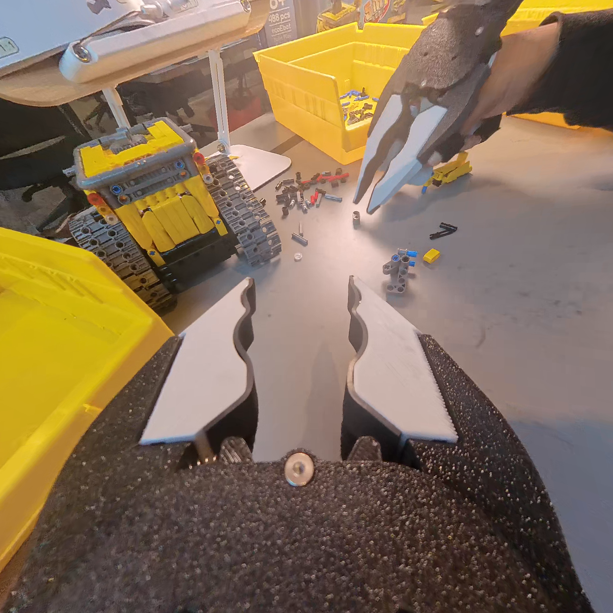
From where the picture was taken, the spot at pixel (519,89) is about 22.6 centimeters away.
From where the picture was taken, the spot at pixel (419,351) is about 8.7 centimeters away.
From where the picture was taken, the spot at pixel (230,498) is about 4.8 centimeters away.
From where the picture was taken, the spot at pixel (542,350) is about 17.8 centimeters away.
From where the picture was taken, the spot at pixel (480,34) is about 19.4 centimeters away.
